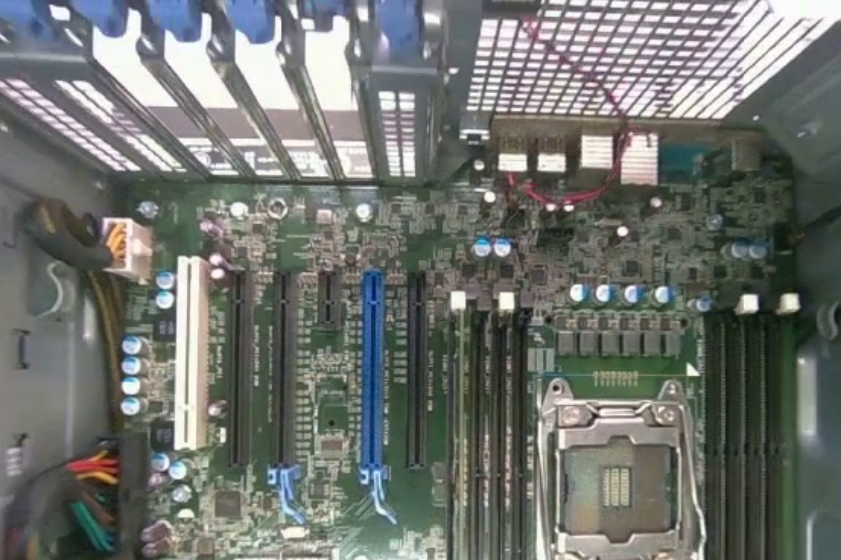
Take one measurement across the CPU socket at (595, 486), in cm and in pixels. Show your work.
Actual span: about 7.8 cm
Edges: (535, 488), (695, 484)
Apparent span = sqrt((695 - 535)^2 + (488 - 484)^2) = 160 px
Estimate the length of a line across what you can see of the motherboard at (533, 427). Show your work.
Actual span: about 30.7 cm
Edges: (152, 452), (793, 411)
Apparent span = sqrt((793 - 152)^2 + (452 - 411)^2) = 642 px
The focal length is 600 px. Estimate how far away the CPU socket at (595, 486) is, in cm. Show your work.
Depth = focal length * actual span / apparent span = 600 * 7.8 / 160 = 29.2 cm
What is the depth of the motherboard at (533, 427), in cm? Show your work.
Depth = focal length * actual span / apparent span = 600 * 30.7 / 642 = 28.7 cm
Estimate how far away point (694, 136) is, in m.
0.270
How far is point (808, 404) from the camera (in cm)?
29.0
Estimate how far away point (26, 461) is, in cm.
22.1
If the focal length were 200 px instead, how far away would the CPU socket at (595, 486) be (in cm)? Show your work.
Depth = focal length * actual span / apparent span = 200 * 7.8 / 160 = 9.8 cm
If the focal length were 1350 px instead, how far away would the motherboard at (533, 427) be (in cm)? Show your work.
Depth = focal length * actual span / apparent span = 1350 * 30.7 / 642 = 64.6 cm
